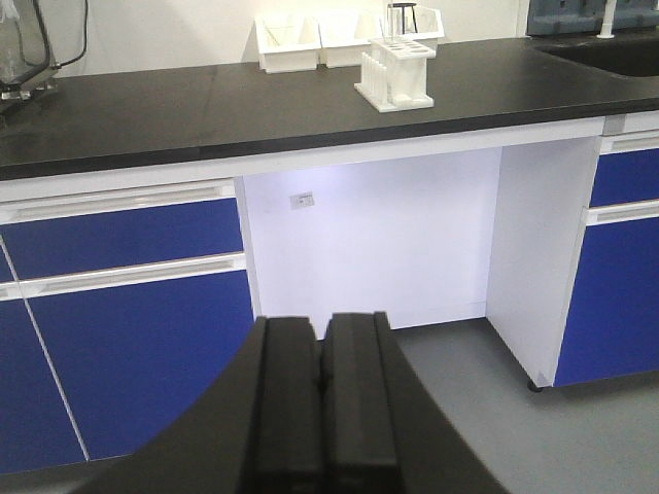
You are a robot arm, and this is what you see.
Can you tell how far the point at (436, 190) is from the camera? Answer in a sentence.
Measured from the camera, the point at (436, 190) is 132.8 centimetres away.
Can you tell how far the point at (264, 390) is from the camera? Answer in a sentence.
Measured from the camera, the point at (264, 390) is 9.0 centimetres away.
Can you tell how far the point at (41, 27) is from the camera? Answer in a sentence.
Measured from the camera, the point at (41, 27) is 124.0 centimetres away.
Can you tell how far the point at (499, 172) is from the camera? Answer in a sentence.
Measured from the camera, the point at (499, 172) is 131.7 centimetres away.
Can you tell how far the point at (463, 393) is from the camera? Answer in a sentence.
Measured from the camera, the point at (463, 393) is 129.8 centimetres away.
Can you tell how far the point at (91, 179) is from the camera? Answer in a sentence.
Measured from the camera, the point at (91, 179) is 81.8 centimetres away.
